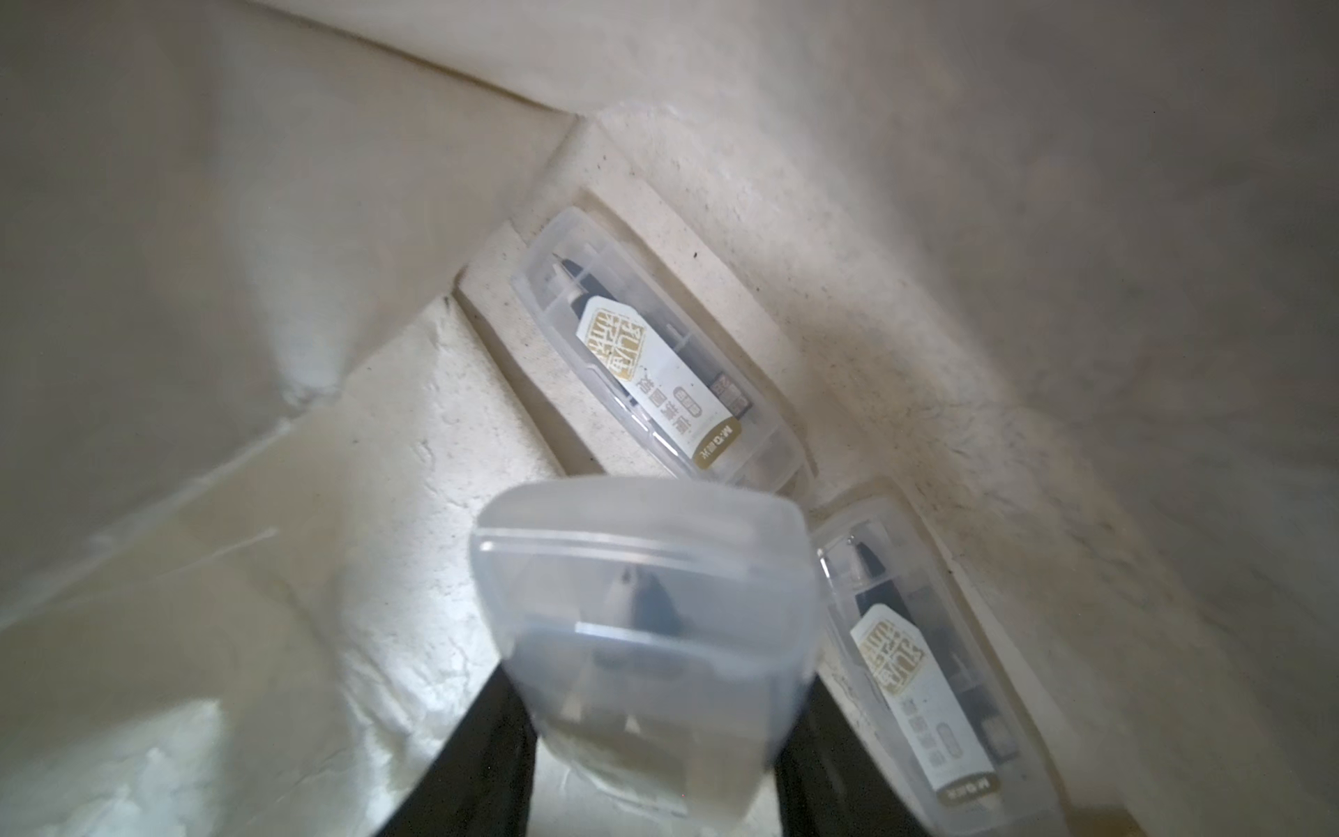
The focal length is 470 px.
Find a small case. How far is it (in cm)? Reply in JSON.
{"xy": [681, 396], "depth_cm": 16.6}
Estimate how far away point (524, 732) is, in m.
0.089
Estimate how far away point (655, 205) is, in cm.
16.9
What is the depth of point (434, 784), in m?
0.066
